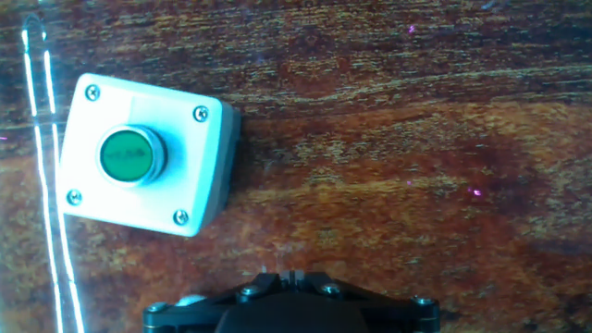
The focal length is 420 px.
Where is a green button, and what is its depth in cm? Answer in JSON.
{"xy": [126, 149], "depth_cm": 19.0}
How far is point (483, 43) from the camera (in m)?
0.274
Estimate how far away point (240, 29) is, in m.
0.272
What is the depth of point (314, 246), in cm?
27.9
